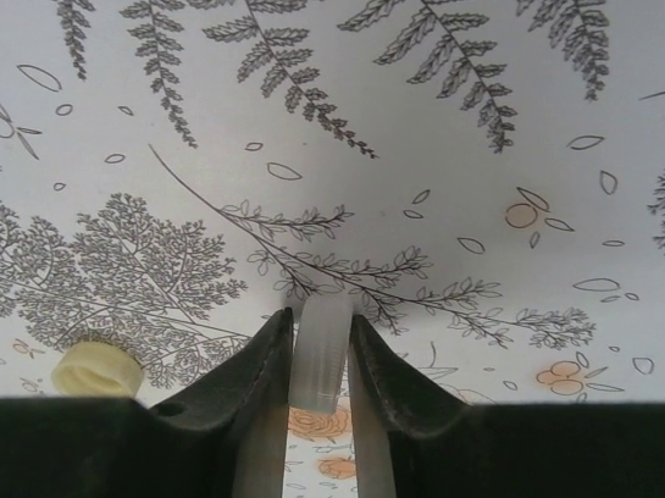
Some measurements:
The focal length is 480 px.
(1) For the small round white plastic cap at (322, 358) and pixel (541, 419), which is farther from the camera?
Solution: Out of the small round white plastic cap at (322, 358) and pixel (541, 419), the one further from the camera is the small round white plastic cap at (322, 358).
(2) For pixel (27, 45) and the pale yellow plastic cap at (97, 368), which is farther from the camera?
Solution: Out of pixel (27, 45) and the pale yellow plastic cap at (97, 368), the one further from the camera is the pale yellow plastic cap at (97, 368).
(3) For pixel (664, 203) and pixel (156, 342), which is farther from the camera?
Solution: Out of pixel (664, 203) and pixel (156, 342), the one further from the camera is pixel (156, 342).
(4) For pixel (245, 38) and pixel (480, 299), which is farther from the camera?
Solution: Out of pixel (245, 38) and pixel (480, 299), the one further from the camera is pixel (480, 299).
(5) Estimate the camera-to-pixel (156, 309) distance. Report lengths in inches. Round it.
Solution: The depth of pixel (156, 309) is 6 in.
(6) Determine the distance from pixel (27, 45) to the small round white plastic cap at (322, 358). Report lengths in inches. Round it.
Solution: Going straight from pixel (27, 45) to the small round white plastic cap at (322, 358) covers 4 in.
